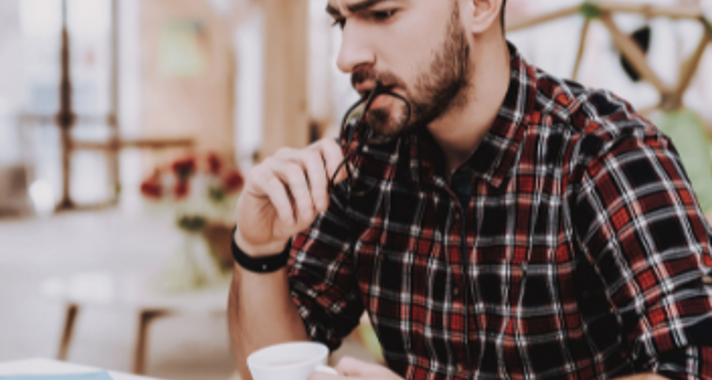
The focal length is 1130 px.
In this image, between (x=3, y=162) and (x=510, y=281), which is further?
(x=3, y=162)

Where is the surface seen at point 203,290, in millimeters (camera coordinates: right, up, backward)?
(-522, -342, -3828)

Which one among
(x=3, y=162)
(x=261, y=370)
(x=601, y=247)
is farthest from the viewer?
(x=3, y=162)

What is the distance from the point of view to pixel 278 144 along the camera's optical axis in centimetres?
307

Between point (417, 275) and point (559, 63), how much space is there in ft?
17.3

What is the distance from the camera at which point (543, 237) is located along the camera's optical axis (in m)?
1.31

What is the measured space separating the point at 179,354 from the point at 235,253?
312 cm

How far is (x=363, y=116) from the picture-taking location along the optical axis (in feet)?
4.80

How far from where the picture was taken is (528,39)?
19.7 feet

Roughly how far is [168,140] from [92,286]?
6562 millimetres

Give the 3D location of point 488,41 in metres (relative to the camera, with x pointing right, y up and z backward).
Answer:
(0.16, 0.18, -1.41)

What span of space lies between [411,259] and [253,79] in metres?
8.99

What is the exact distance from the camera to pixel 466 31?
137 cm

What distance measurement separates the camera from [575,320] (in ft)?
4.36

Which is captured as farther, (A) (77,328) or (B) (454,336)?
(A) (77,328)

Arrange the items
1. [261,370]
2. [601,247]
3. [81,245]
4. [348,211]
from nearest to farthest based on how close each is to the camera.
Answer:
[261,370]
[601,247]
[348,211]
[81,245]

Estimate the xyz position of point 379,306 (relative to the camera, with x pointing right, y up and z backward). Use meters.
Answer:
(0.03, -0.15, -1.44)

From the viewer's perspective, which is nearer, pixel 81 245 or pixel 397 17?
pixel 397 17

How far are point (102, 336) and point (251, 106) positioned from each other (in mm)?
5755

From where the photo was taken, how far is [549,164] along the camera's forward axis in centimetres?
133

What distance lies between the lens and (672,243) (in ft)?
3.89

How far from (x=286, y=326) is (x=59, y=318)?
3914mm

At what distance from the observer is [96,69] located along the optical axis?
10097 millimetres
